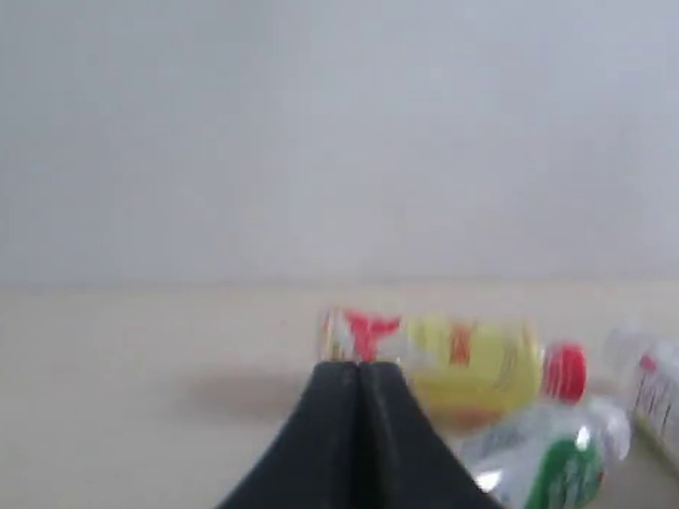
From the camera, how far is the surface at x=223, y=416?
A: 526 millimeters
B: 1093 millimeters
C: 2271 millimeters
A: 526 millimeters
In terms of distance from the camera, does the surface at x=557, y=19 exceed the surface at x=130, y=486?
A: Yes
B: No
A: Yes
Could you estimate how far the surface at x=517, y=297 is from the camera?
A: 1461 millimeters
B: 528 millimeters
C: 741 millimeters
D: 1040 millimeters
C: 741 millimeters
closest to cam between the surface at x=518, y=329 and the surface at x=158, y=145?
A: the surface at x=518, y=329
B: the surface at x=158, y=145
A: the surface at x=518, y=329
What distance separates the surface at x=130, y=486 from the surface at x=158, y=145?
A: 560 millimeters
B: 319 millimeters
B: 319 millimeters
